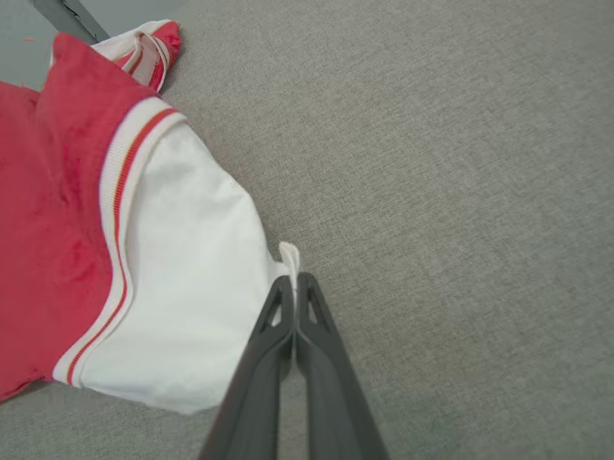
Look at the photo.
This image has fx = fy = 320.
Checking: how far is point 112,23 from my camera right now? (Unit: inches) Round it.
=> 22 in.
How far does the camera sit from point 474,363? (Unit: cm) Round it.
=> 12 cm from the camera.
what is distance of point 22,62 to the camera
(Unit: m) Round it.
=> That's 0.55 m.
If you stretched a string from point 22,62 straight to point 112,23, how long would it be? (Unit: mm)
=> Somewhere around 183 mm.
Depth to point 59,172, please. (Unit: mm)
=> Roughly 179 mm from the viewpoint.
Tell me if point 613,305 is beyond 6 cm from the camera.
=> yes
